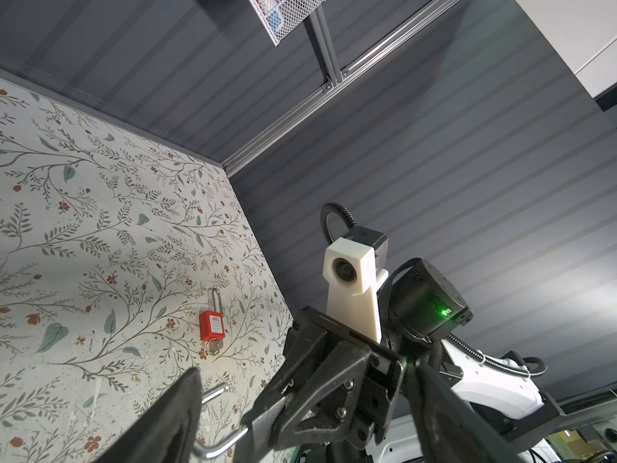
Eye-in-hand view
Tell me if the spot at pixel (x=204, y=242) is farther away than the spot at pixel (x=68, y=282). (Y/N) Y
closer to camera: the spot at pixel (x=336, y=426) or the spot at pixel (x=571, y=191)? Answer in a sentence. It looks like the spot at pixel (x=336, y=426) is nearer.
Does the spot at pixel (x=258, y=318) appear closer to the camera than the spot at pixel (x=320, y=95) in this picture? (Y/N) Y
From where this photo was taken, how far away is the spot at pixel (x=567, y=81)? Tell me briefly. Maybe 25.7 inches.
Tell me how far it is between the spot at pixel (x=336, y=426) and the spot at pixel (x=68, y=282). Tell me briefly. 13.9 inches
